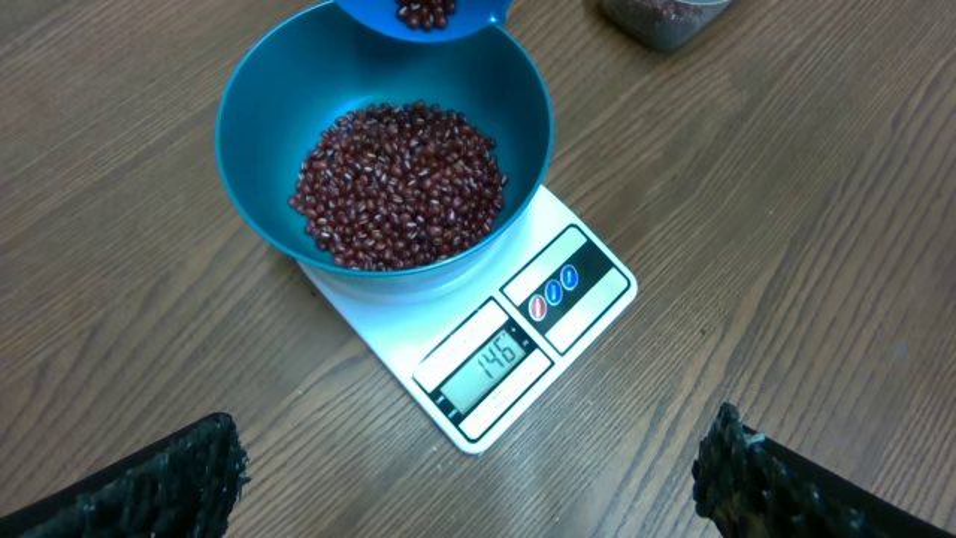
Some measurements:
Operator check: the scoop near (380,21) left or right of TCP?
left
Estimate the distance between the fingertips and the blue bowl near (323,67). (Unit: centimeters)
26.2 cm
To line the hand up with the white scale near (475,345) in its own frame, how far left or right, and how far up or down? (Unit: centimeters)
0.2 cm left / 9.6 cm down
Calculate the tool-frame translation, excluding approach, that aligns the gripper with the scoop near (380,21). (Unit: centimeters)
5.4 cm left / 7.8 cm up
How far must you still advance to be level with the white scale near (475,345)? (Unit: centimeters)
17.0 cm
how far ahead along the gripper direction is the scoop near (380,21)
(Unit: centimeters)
22.6 cm
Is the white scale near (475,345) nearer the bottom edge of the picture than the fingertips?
no
